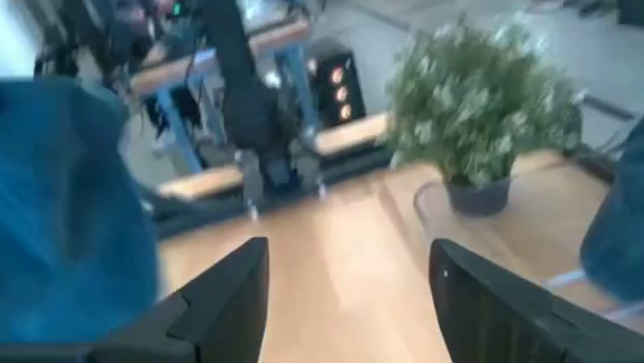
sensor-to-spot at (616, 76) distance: 2599 millimetres
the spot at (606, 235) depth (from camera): 385 millimetres
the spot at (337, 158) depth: 695 millimetres
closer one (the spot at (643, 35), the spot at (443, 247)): the spot at (443, 247)
